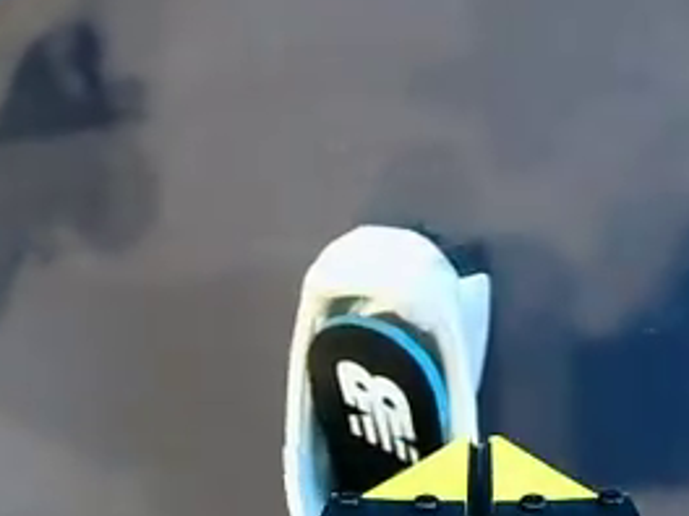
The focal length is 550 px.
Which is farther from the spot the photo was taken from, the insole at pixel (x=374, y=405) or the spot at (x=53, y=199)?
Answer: the spot at (x=53, y=199)
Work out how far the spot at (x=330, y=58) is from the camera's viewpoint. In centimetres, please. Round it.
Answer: approximately 31 cm
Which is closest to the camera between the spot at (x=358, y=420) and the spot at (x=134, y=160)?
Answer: the spot at (x=358, y=420)
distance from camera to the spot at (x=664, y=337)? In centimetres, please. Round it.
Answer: approximately 27 cm
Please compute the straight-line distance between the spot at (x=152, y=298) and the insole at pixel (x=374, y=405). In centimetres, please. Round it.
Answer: approximately 17 cm
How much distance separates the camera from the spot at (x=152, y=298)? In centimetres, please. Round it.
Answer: approximately 32 cm
